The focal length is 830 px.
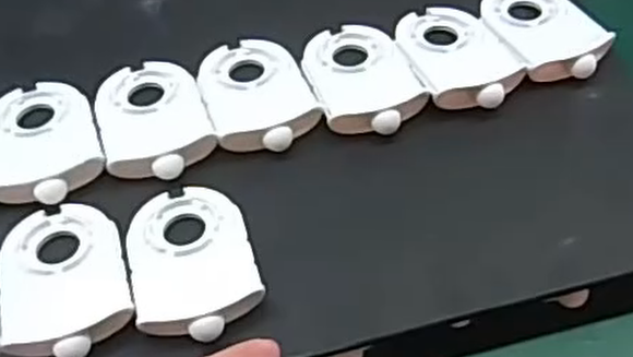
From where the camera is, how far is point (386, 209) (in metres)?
0.434

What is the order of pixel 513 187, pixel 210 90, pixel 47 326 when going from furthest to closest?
pixel 210 90 → pixel 513 187 → pixel 47 326

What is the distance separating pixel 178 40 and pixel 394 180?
0.166m

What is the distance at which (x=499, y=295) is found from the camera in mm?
397

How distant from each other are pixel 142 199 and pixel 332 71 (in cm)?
13.1

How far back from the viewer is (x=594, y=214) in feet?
1.384

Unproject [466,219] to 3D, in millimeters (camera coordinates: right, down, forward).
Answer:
(78, 22, 425)

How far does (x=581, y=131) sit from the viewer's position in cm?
45.7

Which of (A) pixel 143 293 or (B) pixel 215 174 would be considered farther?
(B) pixel 215 174

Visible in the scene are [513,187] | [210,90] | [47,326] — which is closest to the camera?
[47,326]

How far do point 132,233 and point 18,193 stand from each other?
0.066 m

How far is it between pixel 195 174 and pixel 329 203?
0.074 m

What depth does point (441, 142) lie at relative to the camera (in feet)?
1.495

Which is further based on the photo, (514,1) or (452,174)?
(514,1)

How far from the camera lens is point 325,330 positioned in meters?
0.396

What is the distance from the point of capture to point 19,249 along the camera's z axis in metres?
0.422

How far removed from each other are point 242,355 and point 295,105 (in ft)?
0.579

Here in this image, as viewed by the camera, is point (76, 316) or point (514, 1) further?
point (514, 1)

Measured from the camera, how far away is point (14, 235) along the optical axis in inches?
16.88

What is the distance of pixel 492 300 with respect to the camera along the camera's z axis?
397mm

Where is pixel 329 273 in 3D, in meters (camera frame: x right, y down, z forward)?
(0.007, 0.047, 0.414)

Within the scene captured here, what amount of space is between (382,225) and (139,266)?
0.123m

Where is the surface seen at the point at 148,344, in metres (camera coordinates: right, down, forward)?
(-0.078, 0.078, 0.396)
